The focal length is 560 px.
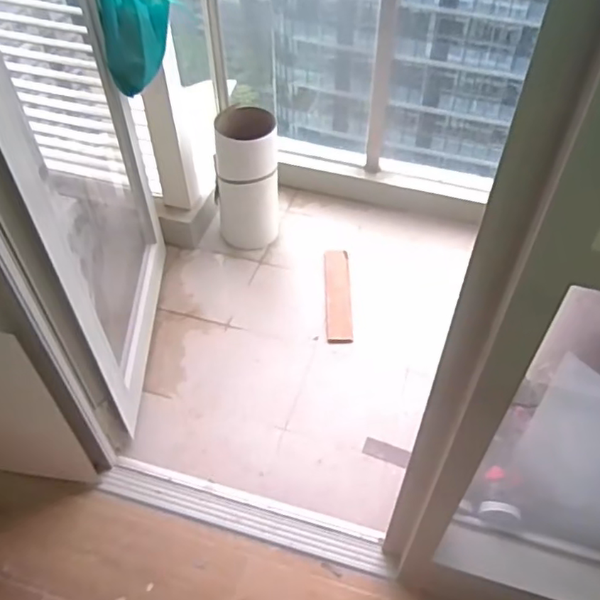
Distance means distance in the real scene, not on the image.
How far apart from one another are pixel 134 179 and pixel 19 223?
0.747 m

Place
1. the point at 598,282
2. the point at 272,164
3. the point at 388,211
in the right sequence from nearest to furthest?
the point at 598,282, the point at 272,164, the point at 388,211

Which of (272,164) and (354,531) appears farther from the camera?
(272,164)

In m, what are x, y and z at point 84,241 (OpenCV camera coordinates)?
(-0.471, -0.129, 1.261)

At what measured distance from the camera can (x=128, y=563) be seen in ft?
4.374

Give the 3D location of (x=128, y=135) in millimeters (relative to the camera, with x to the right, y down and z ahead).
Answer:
(-476, -459, 1584)

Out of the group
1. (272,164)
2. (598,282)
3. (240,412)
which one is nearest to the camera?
(598,282)

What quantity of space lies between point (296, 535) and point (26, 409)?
0.779 metres

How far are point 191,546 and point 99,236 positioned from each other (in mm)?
753

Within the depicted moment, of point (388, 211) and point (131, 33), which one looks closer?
point (131, 33)

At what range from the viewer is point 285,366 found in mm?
1746

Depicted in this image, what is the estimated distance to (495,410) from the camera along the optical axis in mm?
749

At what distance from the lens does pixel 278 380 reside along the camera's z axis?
1.723m

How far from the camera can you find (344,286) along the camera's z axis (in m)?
1.929

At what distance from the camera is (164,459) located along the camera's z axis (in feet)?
5.151

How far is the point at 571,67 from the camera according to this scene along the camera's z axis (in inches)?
17.08

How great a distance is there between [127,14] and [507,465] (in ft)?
4.567

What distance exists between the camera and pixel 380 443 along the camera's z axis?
5.133 ft

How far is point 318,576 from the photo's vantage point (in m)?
1.318

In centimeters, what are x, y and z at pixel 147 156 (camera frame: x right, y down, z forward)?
(-50.5, -47.8, 188.4)

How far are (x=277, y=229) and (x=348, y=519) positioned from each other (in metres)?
0.996

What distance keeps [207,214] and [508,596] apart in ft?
4.818

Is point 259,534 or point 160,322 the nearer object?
point 259,534
